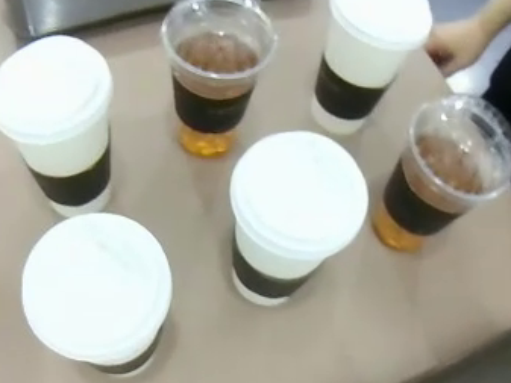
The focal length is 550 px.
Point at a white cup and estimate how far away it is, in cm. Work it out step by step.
Position in the image: (297, 189)
Endpoints: (236, 219), (365, 217)
Size in the image = √((365 - 236)² + (219 - 217)²) = 129 px
Real size ≈ 8.3 cm
Distance from the camera = focal length · real size / size in the image = 550 · 8.3 / 129 = 35.4 cm
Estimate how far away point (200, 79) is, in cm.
40.2
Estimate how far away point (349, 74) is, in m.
0.480
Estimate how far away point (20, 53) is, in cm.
36.2
